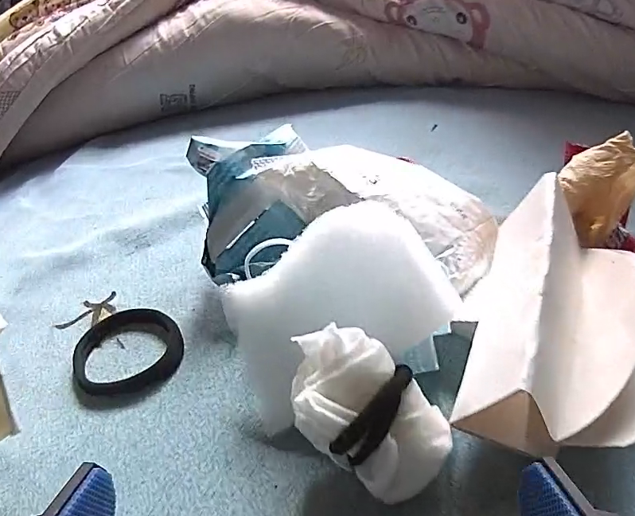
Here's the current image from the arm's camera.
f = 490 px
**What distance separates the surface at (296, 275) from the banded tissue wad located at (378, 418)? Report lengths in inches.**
It comes to 2.0 in.

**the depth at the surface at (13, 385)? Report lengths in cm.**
Somewhere near 20.0 cm.

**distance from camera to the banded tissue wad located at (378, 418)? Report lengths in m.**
I'd estimate 0.121 m.

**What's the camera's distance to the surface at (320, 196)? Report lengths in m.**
Estimated at 0.194 m.

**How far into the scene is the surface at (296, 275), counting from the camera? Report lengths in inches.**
That's 6.0 in.

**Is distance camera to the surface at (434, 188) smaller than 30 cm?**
Yes.

